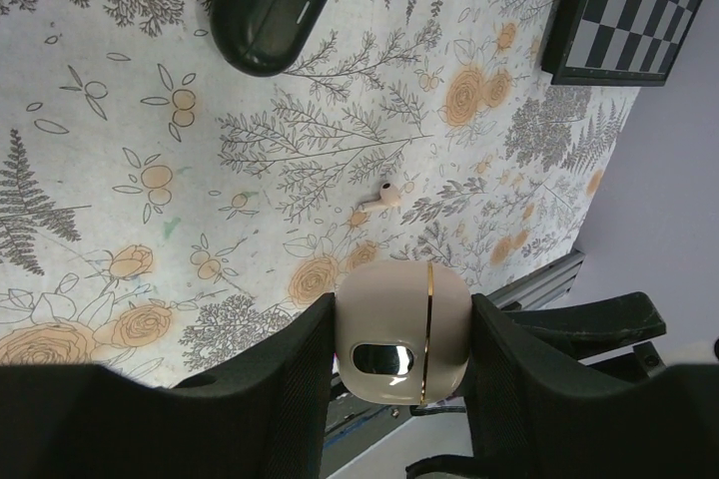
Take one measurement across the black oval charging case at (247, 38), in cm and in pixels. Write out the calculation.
Actual size: about 3.7 cm
Opposite edges: (214, 38), (307, 38)
Size in pixels = 307 - 214 = 93 px
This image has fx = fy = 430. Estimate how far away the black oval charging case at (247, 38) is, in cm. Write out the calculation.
Depth = focal length * actual size / size in pixels = 430 * 3.7 / 93 = 17.1 cm
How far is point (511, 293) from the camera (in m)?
0.58
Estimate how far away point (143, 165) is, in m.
0.18
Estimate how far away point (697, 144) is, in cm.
58.2
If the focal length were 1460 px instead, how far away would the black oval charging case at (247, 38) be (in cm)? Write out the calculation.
Depth = focal length * actual size / size in pixels = 1460 * 3.7 / 93 = 58.1 cm
